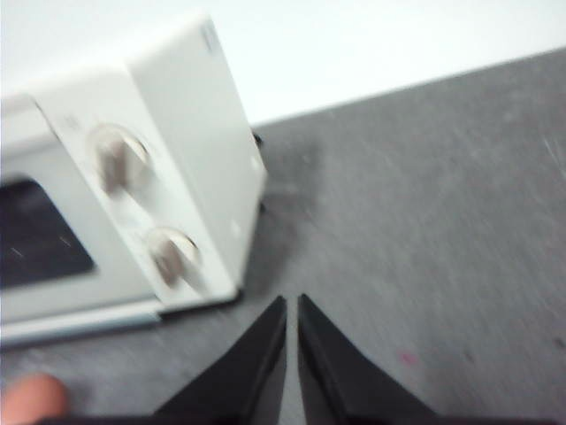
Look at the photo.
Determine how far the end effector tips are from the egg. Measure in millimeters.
248 millimeters
